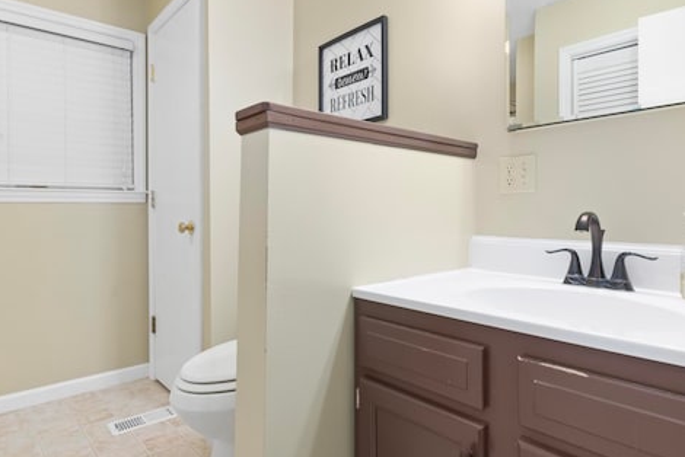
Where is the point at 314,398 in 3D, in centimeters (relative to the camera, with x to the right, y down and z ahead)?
(-7, 43, 109)

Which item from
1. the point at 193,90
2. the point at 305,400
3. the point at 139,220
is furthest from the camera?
the point at 139,220

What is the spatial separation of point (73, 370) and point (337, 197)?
7.14 ft

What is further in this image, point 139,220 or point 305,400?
point 139,220

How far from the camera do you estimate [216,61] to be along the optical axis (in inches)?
78.6

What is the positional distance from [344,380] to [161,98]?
2.05 m

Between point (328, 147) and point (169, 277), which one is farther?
point (169, 277)

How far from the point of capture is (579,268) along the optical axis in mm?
1206

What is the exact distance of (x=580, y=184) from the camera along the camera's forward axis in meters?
1.26

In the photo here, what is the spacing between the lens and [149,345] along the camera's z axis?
268cm

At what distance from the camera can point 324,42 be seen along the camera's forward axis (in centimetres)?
214

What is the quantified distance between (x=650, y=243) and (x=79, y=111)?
2.71 meters

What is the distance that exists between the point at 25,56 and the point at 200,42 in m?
1.01

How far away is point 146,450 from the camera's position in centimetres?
186

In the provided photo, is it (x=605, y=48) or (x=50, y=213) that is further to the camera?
(x=50, y=213)

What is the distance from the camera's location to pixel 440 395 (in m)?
0.96

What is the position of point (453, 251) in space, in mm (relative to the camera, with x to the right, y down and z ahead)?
(374, 75, 1446)

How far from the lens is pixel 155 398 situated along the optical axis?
2.39m

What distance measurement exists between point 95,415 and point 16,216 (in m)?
1.11

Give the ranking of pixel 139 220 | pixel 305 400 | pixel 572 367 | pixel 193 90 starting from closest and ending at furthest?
pixel 572 367, pixel 305 400, pixel 193 90, pixel 139 220

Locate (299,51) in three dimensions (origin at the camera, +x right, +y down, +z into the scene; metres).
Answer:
(-0.23, -0.95, 2.30)

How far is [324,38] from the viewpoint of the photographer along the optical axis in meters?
2.14

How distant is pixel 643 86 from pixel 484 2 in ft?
1.95
